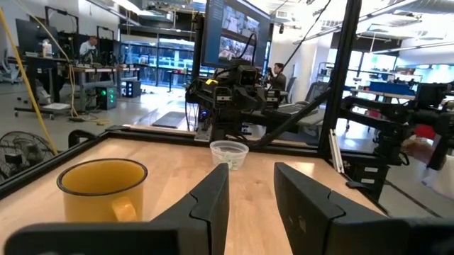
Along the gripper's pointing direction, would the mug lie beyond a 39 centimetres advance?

No

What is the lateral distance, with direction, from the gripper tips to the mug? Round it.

22 centimetres left

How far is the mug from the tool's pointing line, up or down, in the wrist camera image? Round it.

15 centimetres down

